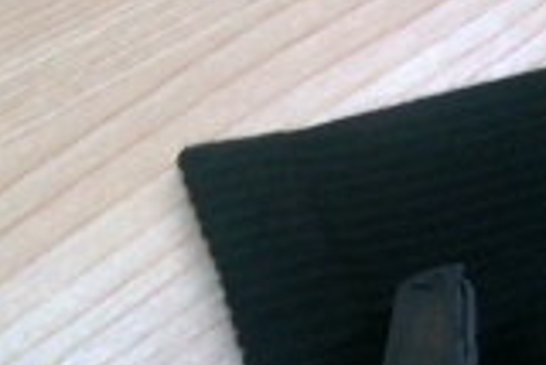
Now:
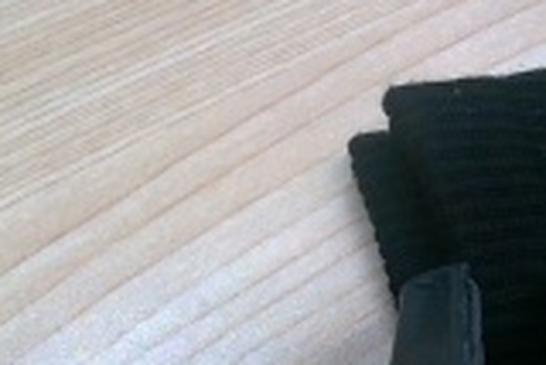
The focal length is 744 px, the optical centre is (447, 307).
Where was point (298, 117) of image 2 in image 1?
[142, 125]
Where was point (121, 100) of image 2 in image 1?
out of view
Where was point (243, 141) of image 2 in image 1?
[85, 154]
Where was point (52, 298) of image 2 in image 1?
out of view
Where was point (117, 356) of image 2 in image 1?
out of view
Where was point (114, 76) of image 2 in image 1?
out of view
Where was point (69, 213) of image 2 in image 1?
out of view
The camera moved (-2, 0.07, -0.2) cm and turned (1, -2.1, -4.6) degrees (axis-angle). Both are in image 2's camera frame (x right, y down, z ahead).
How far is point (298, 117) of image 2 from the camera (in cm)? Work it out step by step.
Match in image 1: (142, 125)
Lens distortion: small
Corrected for the turn = (142, 125) rotated by (-1, 2.1, 4.6) degrees = (189, 119)
Parallax in x = 189 - 298 = -109 px
Pixels from centre = 189 - 447 = -258 px
Depth = (focal length * move right - pixels from centre * move ahead) / parallax = (744 * (-2) - (-258) * (-0.2)) / (-109) = (-1488 - 51.6) / (-109) = -1539.6 / (-109) = 14.1 cm
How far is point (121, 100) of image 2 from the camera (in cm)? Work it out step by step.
Match in image 1: out of view, so can't triangulate
Depth by eye ~ 14.1 cm
